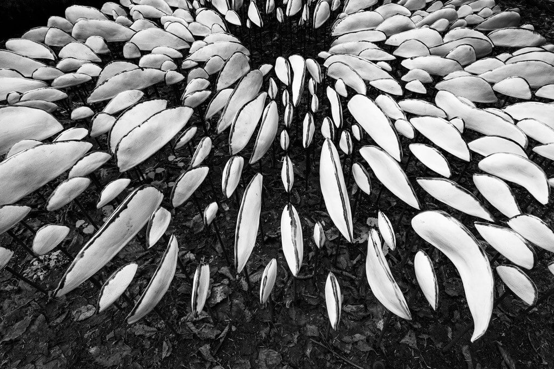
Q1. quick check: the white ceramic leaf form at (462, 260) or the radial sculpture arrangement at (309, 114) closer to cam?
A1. The white ceramic leaf form

